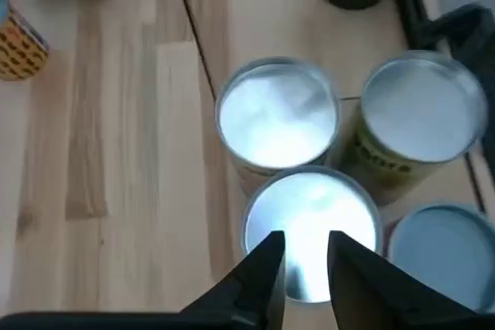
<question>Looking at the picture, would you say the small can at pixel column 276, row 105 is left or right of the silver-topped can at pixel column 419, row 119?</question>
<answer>left</answer>
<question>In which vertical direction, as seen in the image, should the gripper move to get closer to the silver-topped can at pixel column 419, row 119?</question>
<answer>up</answer>
